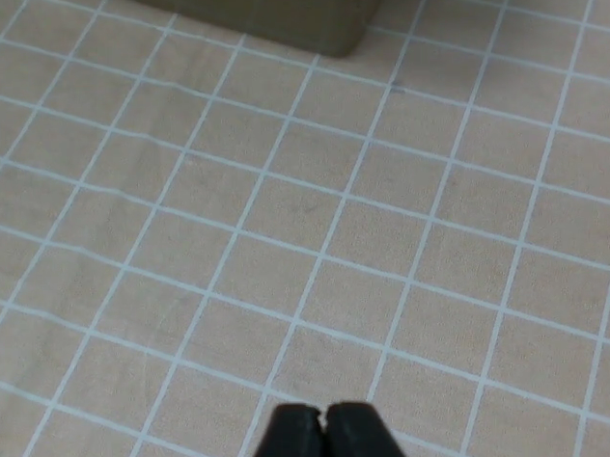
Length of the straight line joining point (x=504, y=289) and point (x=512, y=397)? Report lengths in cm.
5.7 cm
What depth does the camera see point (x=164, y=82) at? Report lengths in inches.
20.4 in
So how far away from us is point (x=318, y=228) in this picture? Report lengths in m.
0.463 m
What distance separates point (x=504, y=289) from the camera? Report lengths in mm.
441 mm
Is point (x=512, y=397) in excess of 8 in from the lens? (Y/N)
Y
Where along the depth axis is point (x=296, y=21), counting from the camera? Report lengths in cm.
49.1 cm
